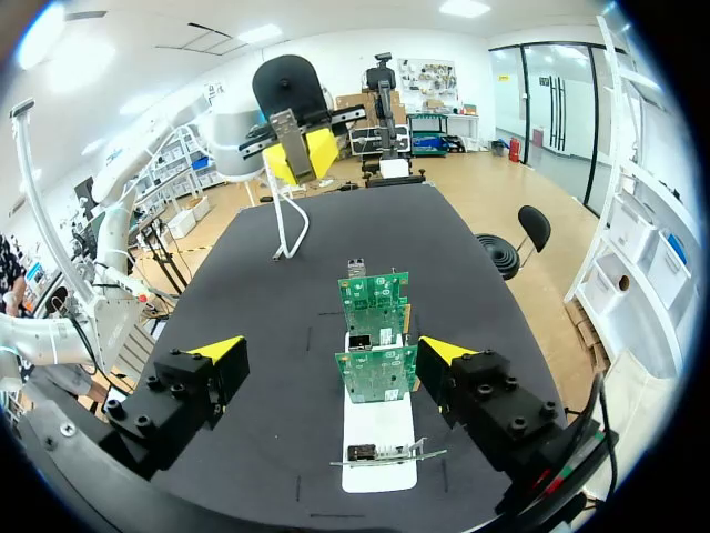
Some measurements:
Input: Looking at this photo, is point (415, 129) or point (358, 138) farther from where the picture was taken? Reply in plain English.
Output: point (415, 129)
Input: How much extra distance from the camera does point (409, 103) have compared with point (292, 117)? A rough figure will do. Reply in plain English.
Output: Approximately 2.9 m.
Input: Give me the depth of point (392, 189). A rough figure will do. Reply in plain English.
Output: It's roughly 0.7 m from the lens.
Input: Which sits further from the lens, point (340, 89) or point (341, 263)? Reply in plain English.
Output: Point (340, 89) is further away.
Input: Taking depth into account, what's the distance between point (340, 89) and point (341, 263)? A rough figure will do. Reply in plain English.
Output: About 3.5 m, straight-line.
Input: Could you work out the distance between point (292, 117) and point (392, 189)? A rough figure will do. Reply in plain English.
Output: ~0.6 m
